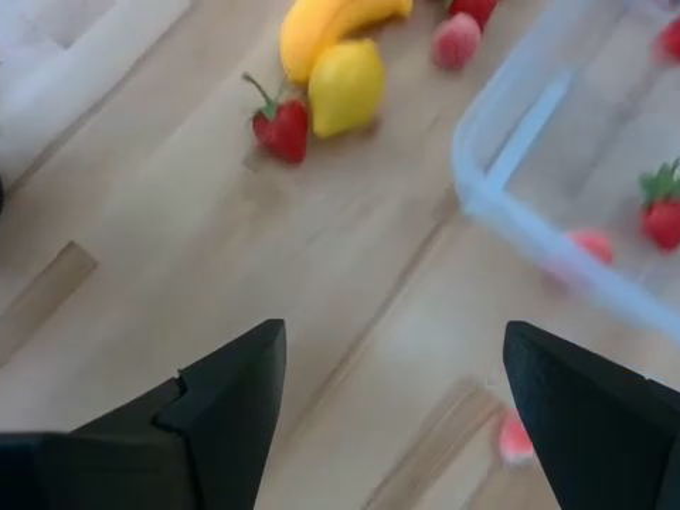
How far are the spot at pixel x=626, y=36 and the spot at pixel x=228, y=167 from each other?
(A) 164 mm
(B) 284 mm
B
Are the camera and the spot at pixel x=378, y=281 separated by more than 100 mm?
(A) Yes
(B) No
A
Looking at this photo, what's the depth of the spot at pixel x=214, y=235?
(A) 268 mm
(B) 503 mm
A
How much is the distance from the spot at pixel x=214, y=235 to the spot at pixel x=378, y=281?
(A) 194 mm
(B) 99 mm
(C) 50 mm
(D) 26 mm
B
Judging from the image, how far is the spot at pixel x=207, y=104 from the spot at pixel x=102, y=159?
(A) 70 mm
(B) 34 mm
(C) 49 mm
A
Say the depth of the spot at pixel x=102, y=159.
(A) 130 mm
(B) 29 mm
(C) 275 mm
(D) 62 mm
C
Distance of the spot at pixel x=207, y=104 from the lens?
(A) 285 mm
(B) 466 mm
A
